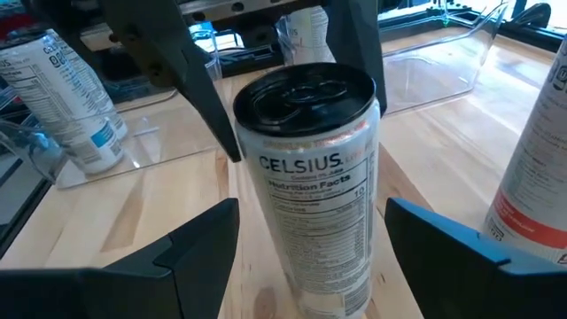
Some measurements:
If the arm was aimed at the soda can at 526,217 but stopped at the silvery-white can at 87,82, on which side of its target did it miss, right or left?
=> Left
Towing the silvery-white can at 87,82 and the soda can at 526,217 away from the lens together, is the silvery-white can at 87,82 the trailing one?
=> No
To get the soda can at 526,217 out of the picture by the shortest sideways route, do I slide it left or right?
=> Right
